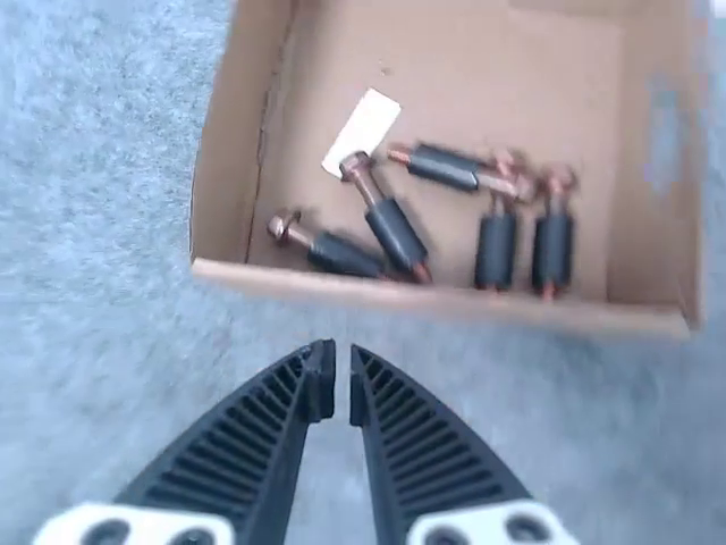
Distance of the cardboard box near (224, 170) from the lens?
214 millimeters
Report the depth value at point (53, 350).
247 millimeters
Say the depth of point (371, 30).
271 millimeters
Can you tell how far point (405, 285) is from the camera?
255 millimeters
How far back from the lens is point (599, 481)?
235 millimeters
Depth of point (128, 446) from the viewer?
240 millimeters
